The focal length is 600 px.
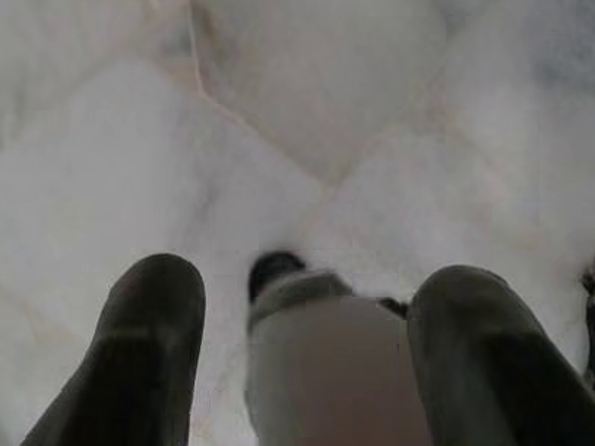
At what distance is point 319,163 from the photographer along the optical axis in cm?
61.8

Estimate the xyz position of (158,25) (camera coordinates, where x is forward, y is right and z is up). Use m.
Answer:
(0.614, -0.142, 0.199)

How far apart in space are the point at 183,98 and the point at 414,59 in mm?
236

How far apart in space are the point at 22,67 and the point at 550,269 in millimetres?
582

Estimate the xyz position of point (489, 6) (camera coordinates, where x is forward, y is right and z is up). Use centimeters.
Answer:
(62.3, 18.9, 21.4)

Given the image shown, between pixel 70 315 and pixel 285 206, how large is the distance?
25.5 centimetres

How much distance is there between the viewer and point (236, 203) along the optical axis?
0.62 m

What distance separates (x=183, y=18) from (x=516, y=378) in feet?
1.99

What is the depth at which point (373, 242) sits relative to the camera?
2.035 feet

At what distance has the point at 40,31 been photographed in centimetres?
61.2

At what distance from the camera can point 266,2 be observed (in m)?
0.62

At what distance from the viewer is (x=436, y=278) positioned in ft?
0.33

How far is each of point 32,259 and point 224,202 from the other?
0.696 ft

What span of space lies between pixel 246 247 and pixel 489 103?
28.5cm

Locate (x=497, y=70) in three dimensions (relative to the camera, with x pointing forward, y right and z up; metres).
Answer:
(0.623, 0.199, 0.151)

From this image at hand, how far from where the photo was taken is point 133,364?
0.225 ft

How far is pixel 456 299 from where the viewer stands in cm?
9.0

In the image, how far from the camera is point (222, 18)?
61.5cm
